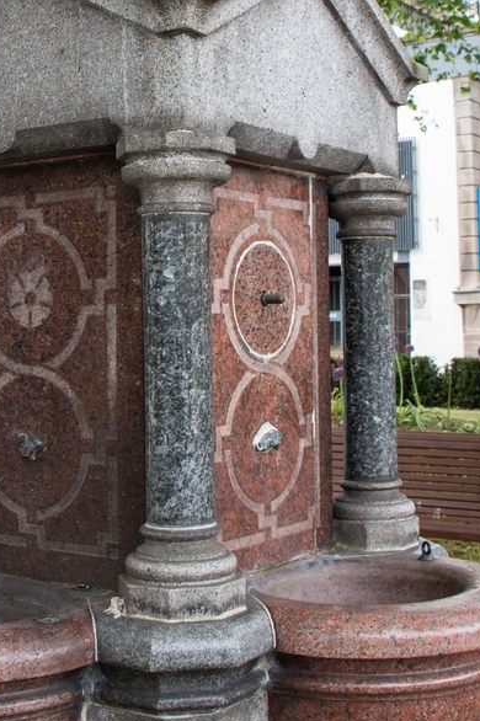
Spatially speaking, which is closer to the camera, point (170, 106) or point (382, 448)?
point (170, 106)

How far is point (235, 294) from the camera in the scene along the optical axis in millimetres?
2890

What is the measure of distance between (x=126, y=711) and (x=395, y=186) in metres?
1.72

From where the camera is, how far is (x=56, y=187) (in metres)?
2.86

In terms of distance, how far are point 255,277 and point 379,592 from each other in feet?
3.03

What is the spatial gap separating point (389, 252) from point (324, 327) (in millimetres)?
308

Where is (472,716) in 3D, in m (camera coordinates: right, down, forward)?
(0.52, 0.80, 2.63)

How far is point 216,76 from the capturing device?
8.36 feet

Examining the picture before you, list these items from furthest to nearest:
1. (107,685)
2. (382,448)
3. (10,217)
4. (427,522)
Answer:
(427,522) → (382,448) → (10,217) → (107,685)

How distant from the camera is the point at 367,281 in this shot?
136 inches

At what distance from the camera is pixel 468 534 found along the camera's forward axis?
6.64 m

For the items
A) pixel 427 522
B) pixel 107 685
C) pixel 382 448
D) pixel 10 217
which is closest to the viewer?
pixel 107 685

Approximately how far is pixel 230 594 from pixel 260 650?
0.47ft

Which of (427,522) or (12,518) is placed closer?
(12,518)

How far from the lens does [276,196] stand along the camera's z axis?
3.08 metres

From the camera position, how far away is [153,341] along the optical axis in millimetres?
2526

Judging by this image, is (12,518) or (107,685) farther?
(12,518)

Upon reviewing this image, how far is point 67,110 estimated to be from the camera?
8.67ft

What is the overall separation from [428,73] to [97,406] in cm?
185

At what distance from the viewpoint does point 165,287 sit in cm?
251

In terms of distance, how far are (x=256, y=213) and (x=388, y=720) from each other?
1.29 metres

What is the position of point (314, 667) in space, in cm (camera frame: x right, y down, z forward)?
(16, 67, 251)

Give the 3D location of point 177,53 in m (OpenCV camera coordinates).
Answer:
(-0.14, -0.69, 2.47)
